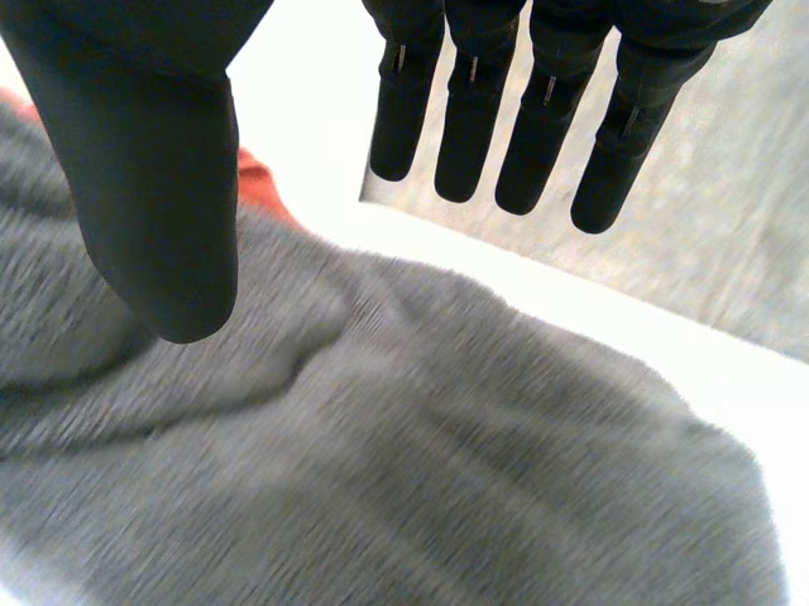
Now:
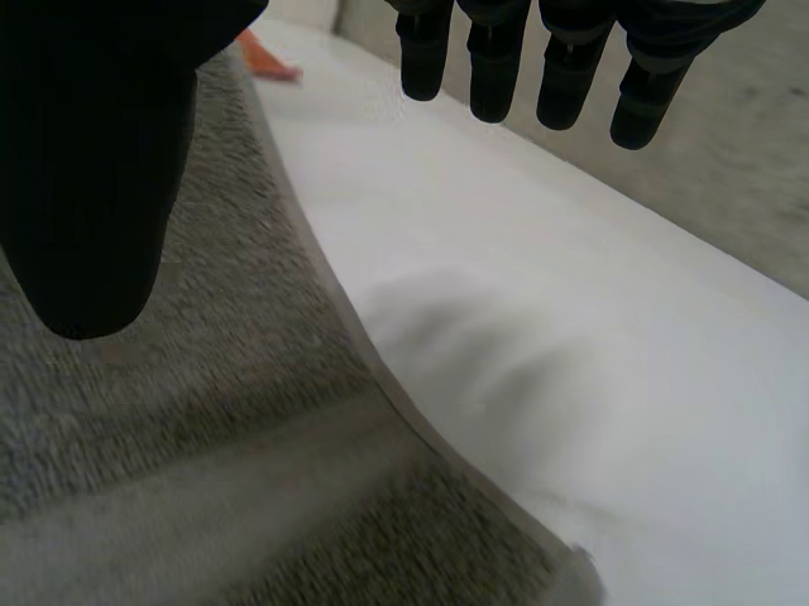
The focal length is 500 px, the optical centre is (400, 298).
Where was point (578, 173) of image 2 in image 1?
[693, 329]
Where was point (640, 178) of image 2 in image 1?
[769, 327]
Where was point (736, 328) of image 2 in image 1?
out of view
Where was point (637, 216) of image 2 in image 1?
[800, 380]
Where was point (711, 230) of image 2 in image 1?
out of view
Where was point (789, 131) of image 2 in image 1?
out of view
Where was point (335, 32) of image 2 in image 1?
[362, 199]
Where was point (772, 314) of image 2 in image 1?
out of view
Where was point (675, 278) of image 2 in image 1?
out of view
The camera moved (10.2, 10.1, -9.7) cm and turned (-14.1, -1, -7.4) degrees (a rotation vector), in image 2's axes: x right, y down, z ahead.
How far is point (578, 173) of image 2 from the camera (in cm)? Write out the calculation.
Same point in image 1: (693, 329)
Lens distortion: small
With the camera's turn undone = (693, 329) rotated by (14.1, 1, 7.4) degrees = (708, 244)
Disparity in x = 708 − 578 = 130 px
Pixels from centre = 708 − 400 = 308 px
Depth = (focal length × move right − pixels from centre × move ahead) ÷ disparity = (500 × 10.2 − 308 × (-9.7)) ÷ 130 = (5100 − (-2987.6)) ÷ 130 = 8087.6 ÷ 130 = 62.2 cm
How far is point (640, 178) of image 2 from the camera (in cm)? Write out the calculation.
Same point in image 1: (769, 327)
Lens distortion: small
With the camera's turn undone = (769, 327) rotated by (14.1, 1, 7.4) degrees = (785, 252)
Disparity in x = 785 − 640 = 145 px
Pixels from centre = 785 − 400 = 385 px
Depth = (focal length × move right − pixels from centre × move ahead) ÷ disparity = (500 × 10.2 − 385 × (-9.7)) ÷ 145 = (5100 − (-3734.5)) ÷ 145 = 8834.5 ÷ 145 = 60.9 cm
